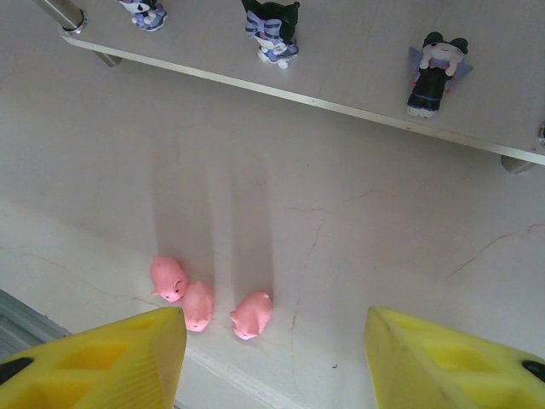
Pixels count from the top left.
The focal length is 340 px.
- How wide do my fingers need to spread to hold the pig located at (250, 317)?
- 3.0 cm
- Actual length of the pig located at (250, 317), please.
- 4.5 cm
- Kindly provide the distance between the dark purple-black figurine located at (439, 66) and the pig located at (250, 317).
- 25.1 cm
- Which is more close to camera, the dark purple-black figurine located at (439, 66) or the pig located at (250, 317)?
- the dark purple-black figurine
